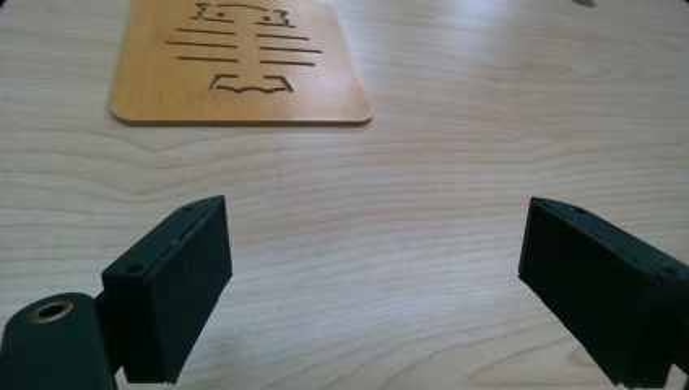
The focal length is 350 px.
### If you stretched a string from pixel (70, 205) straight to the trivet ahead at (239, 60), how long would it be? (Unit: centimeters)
12.3 cm.

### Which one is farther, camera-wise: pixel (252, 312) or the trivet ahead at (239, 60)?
The trivet ahead at (239, 60).

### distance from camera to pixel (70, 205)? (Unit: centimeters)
14.2 cm.

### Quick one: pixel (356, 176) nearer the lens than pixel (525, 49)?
Yes.

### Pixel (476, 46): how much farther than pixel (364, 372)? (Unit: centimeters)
17.6 cm.

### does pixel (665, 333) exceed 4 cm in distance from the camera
Yes.

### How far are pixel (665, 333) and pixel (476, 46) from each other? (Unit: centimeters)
29.3 cm.

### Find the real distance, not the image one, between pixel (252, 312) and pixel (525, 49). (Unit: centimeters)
32.8 cm.

